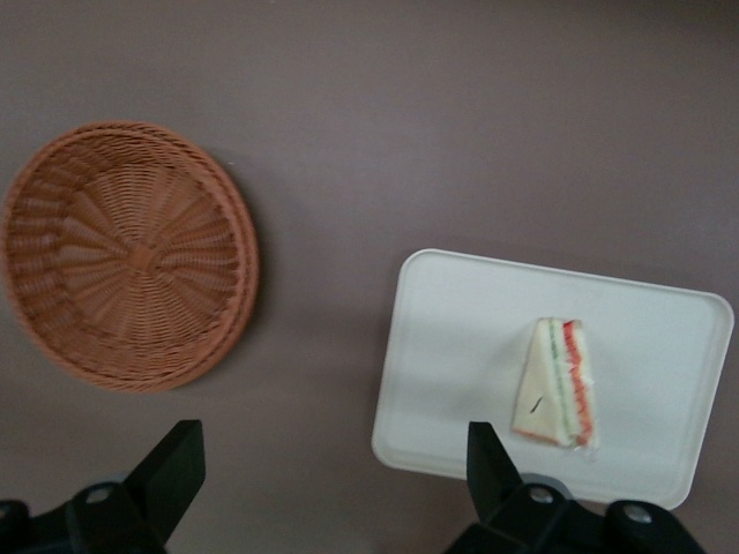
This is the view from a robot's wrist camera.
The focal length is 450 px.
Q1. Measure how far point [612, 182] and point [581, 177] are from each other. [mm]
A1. 35 mm

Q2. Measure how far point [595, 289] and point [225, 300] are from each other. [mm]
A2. 423 mm

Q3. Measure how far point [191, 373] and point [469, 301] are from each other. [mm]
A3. 320 mm

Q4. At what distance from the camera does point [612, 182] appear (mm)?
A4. 494 mm

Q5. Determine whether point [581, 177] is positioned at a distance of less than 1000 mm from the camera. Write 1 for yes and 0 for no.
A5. 1

